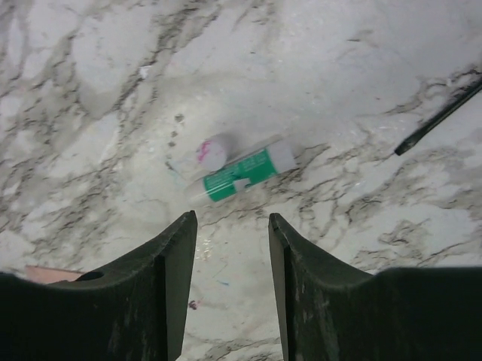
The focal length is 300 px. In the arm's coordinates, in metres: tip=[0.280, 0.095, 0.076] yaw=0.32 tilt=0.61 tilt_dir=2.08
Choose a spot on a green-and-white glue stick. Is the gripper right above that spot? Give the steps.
Green-and-white glue stick: pixel (245, 171)
Going straight down, the gripper lands at: (244, 193)
Error right in the image: about 0.001 m
Error up in the image: about 0.015 m
Image right, in the arm's axes = (cos(yaw), sin(yaw)) = (cos(0.32), sin(0.32)) = (0.949, 0.315)
Image up, in the arm's axes = (-sin(yaw), cos(yaw)) = (-0.315, 0.949)
Move = error right * image right + error up * image up = 0.001 * (0.949, 0.315) + 0.015 * (-0.315, 0.949) = (-0.004, 0.015) m
New position = tip + move = (0.280, 0.095) + (-0.004, 0.015) = (0.276, 0.110) m
Length of the move = sqrt((-0.004)^2 + 0.015^2) = 0.016 m
Lined up (within 0.02 m)? 0.016 < 0.02, so yes
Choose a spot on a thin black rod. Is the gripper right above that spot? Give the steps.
Thin black rod: pixel (440, 116)
Going straight down, the gripper lands at: (244, 193)
Error right in the image: about 0.121 m
Error up in the image: about 0.047 m
Image right, in the arm's axes = (cos(yaw), sin(yaw)) = (cos(0.32), sin(0.32)) = (0.949, 0.315)
Image up, in the arm's axes = (-sin(yaw), cos(yaw)) = (-0.315, 0.949)
Move = error right * image right + error up * image up = 0.121 * (0.949, 0.315) + 0.047 * (-0.315, 0.949) = (0.100, 0.083) m
New position = tip + move = (0.280, 0.095) + (0.100, 0.083) = (0.380, 0.178) m
Length of the move = sqrt(0.100^2 + 0.083^2) = 0.130 m
Lined up (within 0.02 m)? 0.130 >= 0.02, so no
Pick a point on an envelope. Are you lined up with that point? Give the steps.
Envelope: pixel (50, 273)
Going straight down, the gripper lands at: (244, 193)
Error right in the image: about -0.174 m
Error up in the image: about -0.083 m
Image right, in the arm's axes = (cos(yaw), sin(yaw)) = (cos(0.32), sin(0.32)) = (0.949, 0.315)
Image up, in the arm's axes = (-sin(yaw), cos(yaw)) = (-0.315, 0.949)
Move = error right * image right + error up * image up = -0.174 * (0.949, 0.315) + (-0.083) * (-0.315, 0.949) = (-0.139, -0.134) m
New position = tip + move = (0.280, 0.095) + (-0.139, -0.134) = (0.141, -0.039) m
Length of the move = sqrt((-0.139)^2 + (-0.134)^2) = 0.193 m
Lined up (within 0.02 m)? 0.193 >= 0.02, so no
